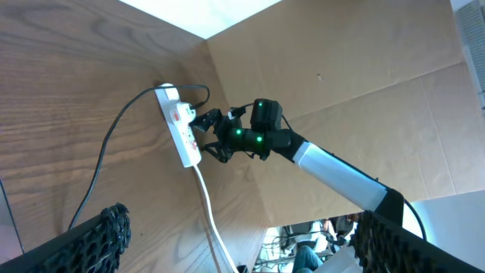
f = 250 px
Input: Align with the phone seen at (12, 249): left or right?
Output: left
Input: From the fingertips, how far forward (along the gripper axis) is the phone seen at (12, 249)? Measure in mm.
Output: 111
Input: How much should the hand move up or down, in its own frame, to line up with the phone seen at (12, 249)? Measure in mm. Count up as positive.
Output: -152
